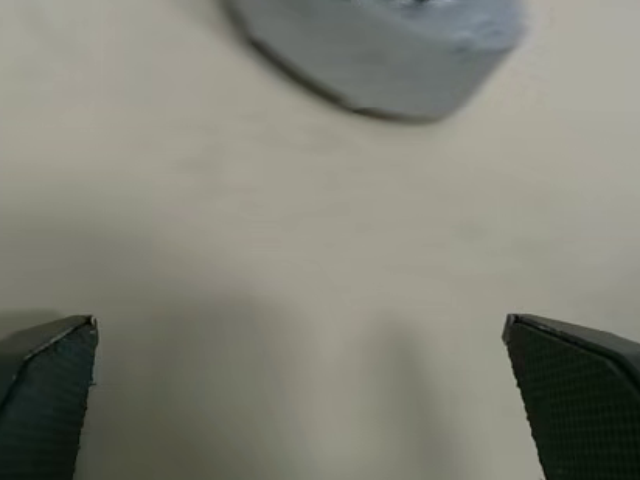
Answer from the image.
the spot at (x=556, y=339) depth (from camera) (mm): 89
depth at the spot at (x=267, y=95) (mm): 150
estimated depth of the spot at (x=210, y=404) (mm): 101
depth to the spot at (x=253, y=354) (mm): 111
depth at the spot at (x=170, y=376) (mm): 100
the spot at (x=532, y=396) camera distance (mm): 96
